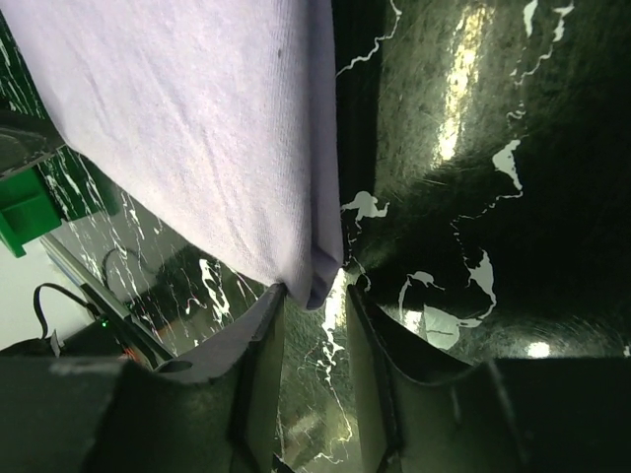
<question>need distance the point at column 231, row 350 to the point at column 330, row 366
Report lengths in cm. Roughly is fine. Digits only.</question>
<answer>12</answer>
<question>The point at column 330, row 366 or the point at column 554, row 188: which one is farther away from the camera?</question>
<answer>point at column 330, row 366</answer>
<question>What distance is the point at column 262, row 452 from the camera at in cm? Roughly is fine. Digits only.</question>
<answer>9</answer>
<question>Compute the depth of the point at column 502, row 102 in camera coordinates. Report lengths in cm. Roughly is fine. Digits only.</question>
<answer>8</answer>
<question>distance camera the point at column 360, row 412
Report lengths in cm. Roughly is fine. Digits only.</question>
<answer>11</answer>
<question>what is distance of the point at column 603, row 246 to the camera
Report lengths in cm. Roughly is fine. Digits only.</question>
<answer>8</answer>
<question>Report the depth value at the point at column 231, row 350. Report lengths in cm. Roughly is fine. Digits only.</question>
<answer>8</answer>
